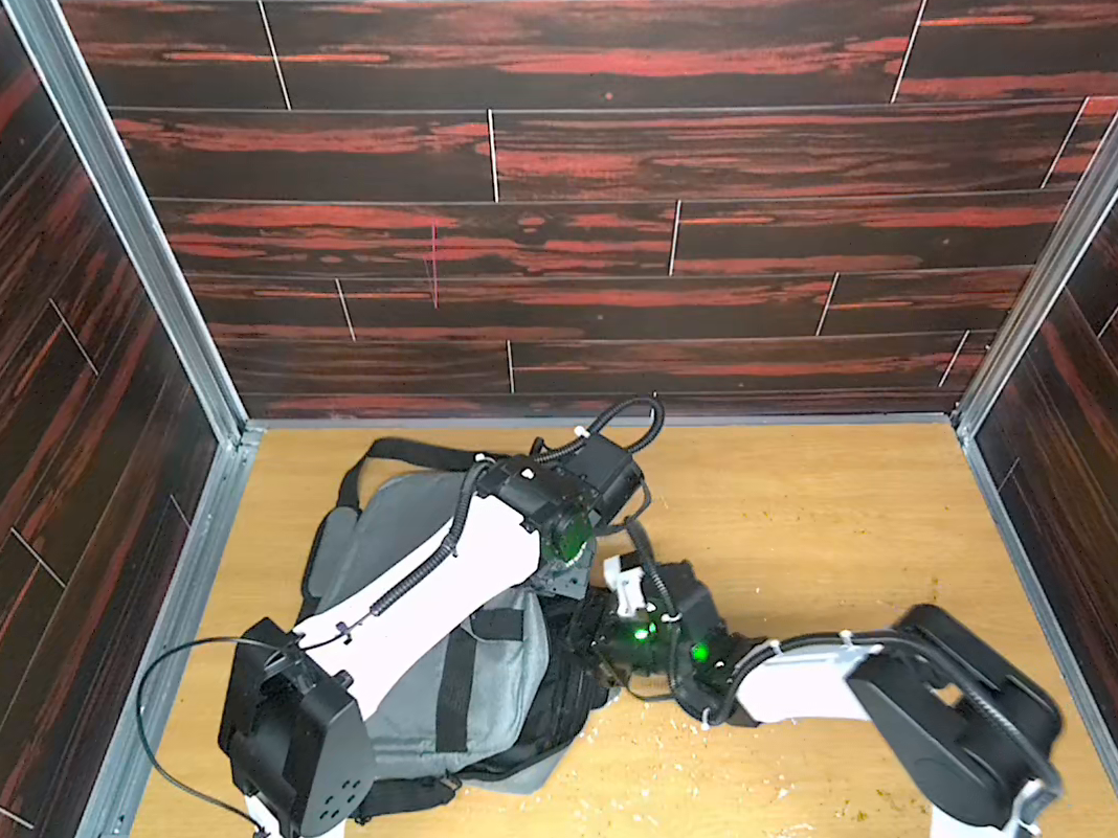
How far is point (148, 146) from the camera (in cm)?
90.9
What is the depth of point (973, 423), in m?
1.243
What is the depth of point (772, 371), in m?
1.148
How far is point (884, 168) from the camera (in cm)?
92.7
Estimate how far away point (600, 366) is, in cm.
116.3
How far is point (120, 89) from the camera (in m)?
0.853
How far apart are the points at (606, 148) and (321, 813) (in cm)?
76.0
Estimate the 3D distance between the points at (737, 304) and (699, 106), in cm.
28.5
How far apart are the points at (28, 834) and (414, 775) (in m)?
0.406
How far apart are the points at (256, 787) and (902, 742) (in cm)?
43.0
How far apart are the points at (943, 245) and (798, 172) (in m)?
0.244
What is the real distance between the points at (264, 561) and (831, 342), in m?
0.877
